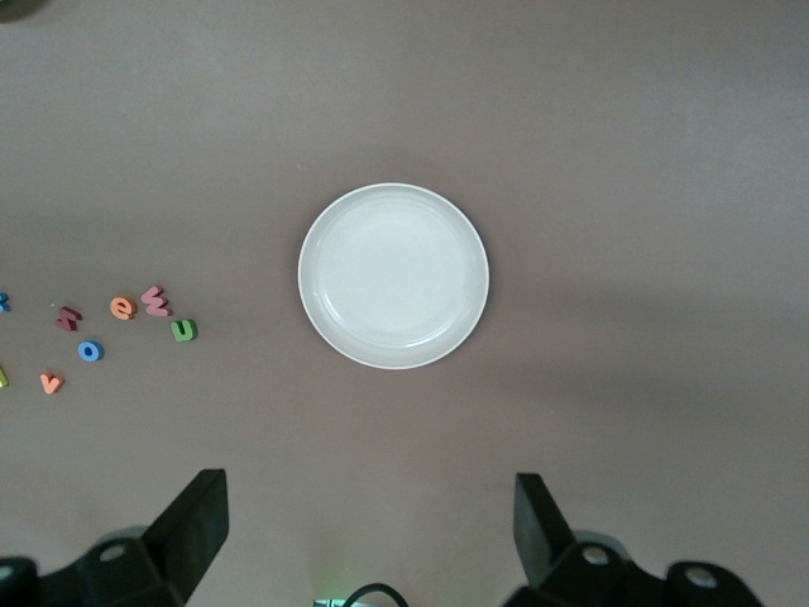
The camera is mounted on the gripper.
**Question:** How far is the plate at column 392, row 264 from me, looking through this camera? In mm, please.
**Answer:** Approx. 525 mm.

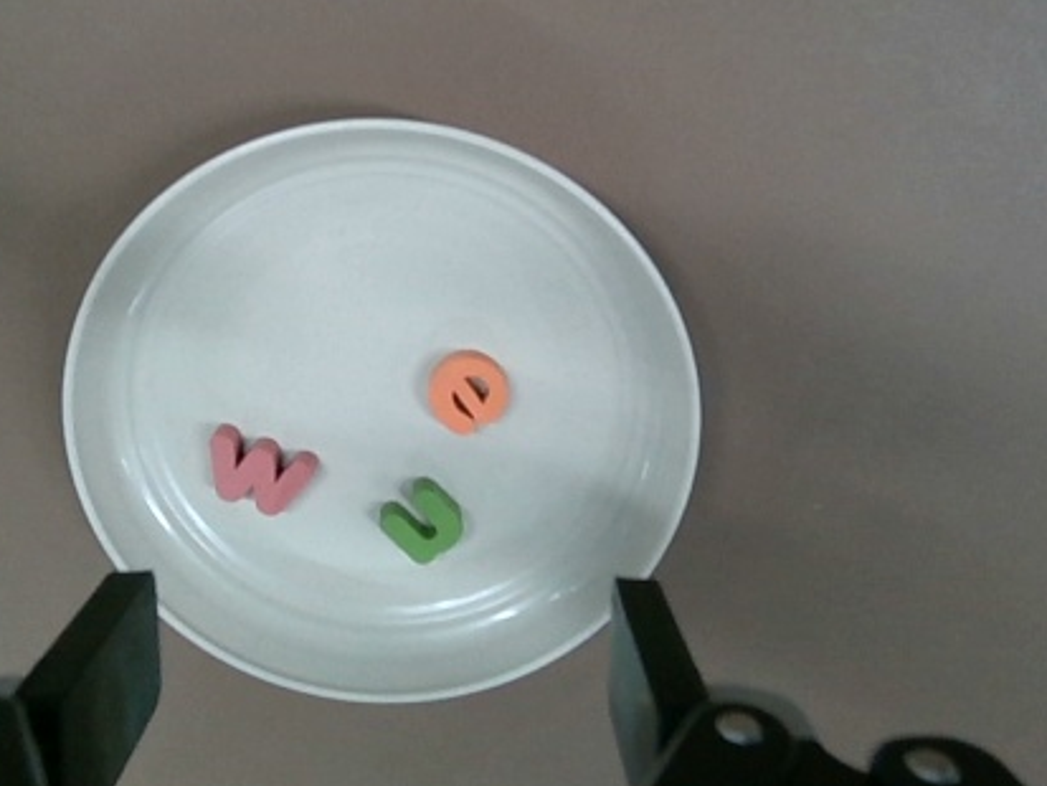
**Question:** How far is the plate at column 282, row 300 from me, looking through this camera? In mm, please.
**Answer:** Approx. 316 mm.

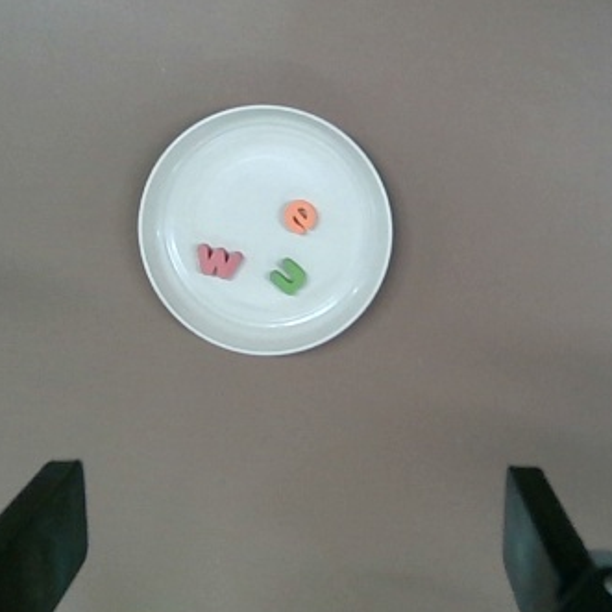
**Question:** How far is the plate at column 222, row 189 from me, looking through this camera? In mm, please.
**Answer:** Approx. 576 mm.

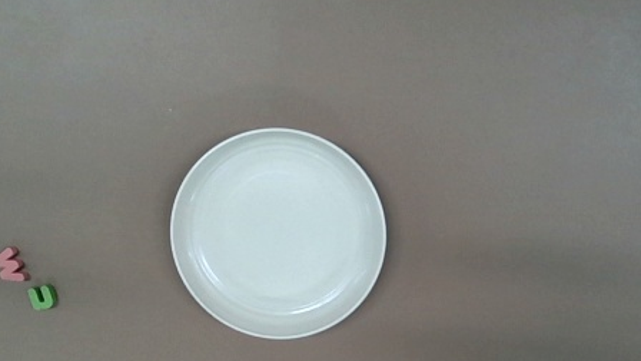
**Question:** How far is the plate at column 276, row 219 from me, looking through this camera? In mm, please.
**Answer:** Approx. 526 mm.

